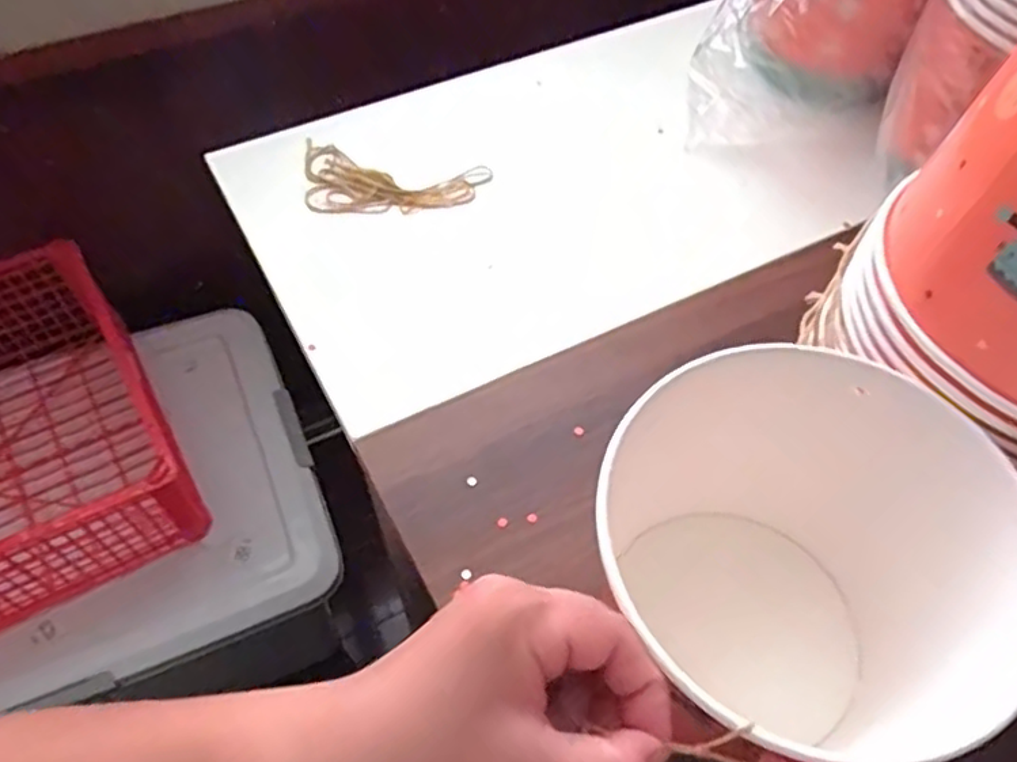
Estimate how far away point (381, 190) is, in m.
0.542
